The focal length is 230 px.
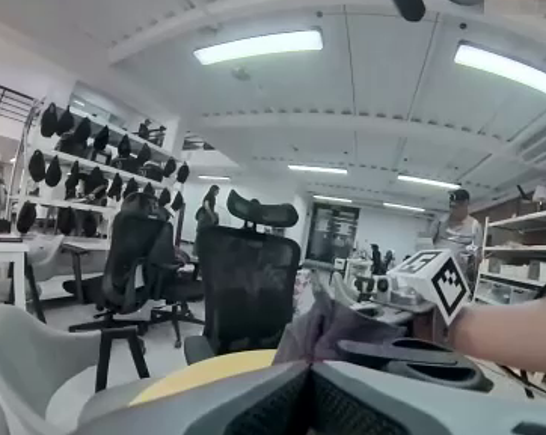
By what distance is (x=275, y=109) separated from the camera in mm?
3449

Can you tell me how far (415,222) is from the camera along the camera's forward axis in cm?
448.1

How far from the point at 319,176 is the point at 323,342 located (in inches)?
204.99

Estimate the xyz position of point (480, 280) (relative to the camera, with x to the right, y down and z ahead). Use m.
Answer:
(3.538, 0.994, 2.845)

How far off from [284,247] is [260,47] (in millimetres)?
1726

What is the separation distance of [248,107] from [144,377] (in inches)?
144.57

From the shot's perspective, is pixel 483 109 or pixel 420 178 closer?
pixel 483 109

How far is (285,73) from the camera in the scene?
2543 millimetres

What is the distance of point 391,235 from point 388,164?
1586 mm

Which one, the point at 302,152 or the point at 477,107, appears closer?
the point at 477,107

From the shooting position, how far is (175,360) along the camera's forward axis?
1448 millimetres

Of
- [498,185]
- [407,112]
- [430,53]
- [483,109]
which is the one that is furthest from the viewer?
[498,185]

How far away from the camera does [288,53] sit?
221.2 cm

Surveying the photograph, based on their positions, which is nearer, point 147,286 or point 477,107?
point 147,286

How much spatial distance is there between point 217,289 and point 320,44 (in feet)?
6.192

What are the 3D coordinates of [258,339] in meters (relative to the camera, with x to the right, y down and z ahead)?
(-0.080, 0.573, 0.983)

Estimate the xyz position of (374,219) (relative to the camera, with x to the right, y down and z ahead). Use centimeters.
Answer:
(231.8, -0.7, 489.5)

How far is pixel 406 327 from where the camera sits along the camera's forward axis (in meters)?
0.195

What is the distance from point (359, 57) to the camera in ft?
6.599

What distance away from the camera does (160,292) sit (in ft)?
5.681

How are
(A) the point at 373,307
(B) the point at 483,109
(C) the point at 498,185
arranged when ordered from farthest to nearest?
1. (C) the point at 498,185
2. (B) the point at 483,109
3. (A) the point at 373,307

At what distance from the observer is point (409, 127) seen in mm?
2794

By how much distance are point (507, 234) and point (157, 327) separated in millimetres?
5095
